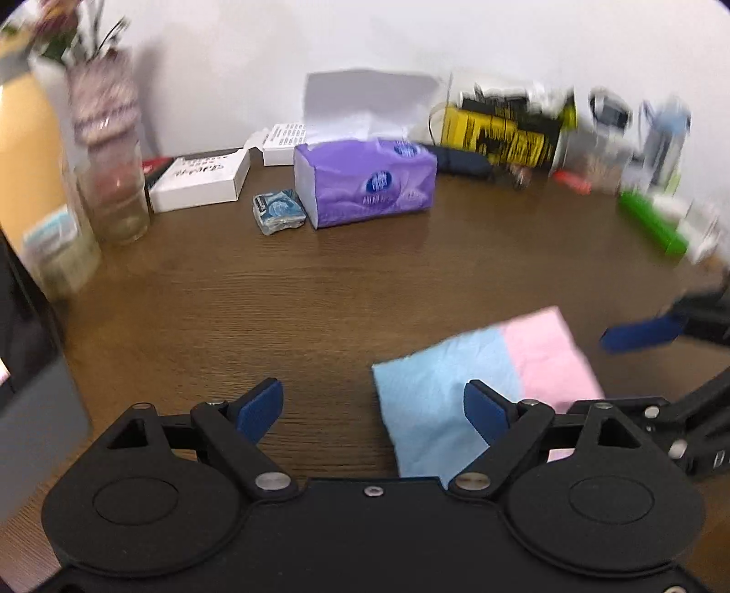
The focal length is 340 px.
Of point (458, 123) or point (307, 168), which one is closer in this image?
point (307, 168)

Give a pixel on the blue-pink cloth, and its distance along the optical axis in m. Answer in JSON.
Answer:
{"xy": [445, 387], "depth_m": 0.176}

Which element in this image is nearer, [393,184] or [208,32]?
[393,184]

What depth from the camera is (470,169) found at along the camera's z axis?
45.0 centimetres

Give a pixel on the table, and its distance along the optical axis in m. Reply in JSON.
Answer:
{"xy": [274, 310], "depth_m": 0.256}

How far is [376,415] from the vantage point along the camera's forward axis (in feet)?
0.653

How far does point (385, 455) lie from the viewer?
180 millimetres

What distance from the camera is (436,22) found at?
40.6 cm

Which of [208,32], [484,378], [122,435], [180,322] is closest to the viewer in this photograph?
[122,435]

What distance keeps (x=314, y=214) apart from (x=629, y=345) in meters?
0.295

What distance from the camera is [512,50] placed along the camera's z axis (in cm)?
43.1

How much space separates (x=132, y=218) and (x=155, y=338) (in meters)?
0.193

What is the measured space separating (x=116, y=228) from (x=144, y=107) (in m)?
0.353

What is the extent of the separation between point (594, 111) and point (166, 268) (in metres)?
0.696

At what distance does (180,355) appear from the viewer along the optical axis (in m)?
0.217

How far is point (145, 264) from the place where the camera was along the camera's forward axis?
28.7 centimetres

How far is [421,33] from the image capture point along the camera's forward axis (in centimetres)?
42.3

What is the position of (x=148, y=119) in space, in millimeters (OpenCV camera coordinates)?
(-438, -350, 482)

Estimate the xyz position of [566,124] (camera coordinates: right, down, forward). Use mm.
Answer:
(327, -299, 453)
